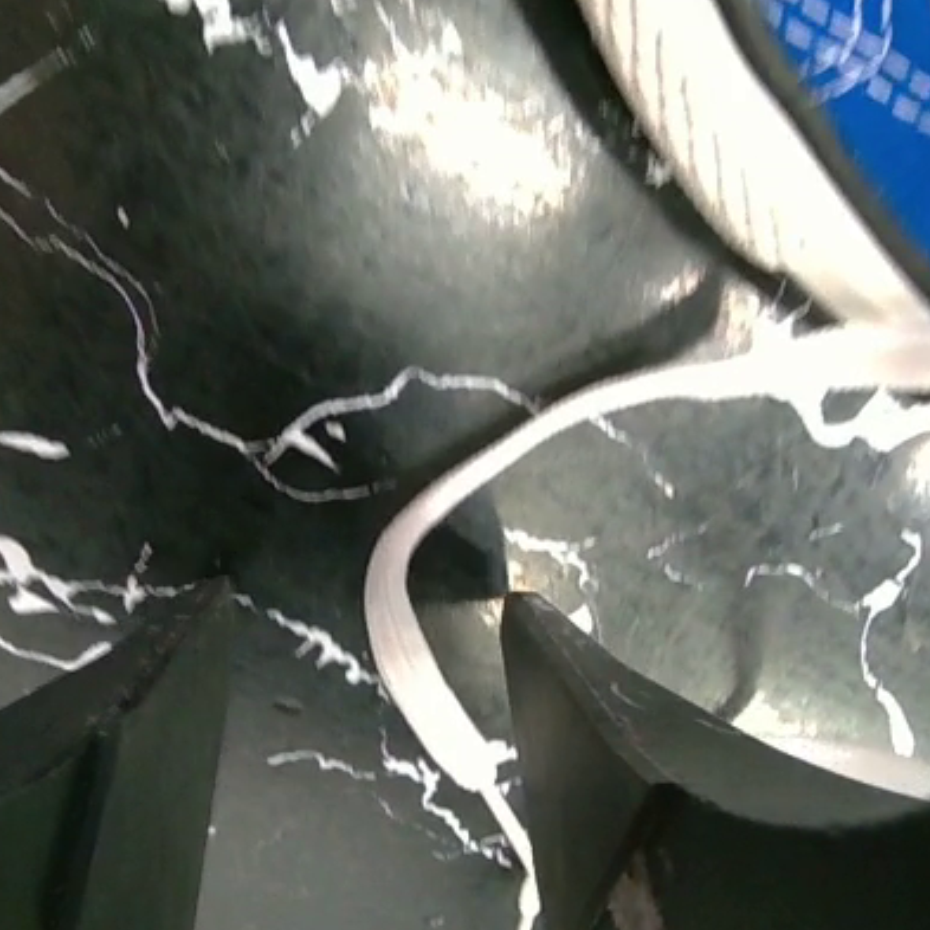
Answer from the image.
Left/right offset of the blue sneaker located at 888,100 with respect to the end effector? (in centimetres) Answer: 6.0 cm to the right
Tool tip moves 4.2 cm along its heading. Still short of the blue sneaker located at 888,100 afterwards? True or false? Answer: false
